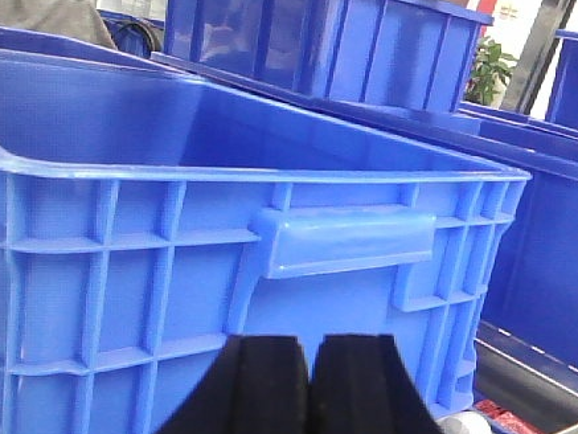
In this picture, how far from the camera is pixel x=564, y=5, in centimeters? ~137.0 cm
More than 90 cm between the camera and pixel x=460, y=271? no
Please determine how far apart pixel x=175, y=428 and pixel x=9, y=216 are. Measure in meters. ~0.150 m
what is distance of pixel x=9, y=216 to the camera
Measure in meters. ~0.212 m
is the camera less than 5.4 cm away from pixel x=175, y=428 no
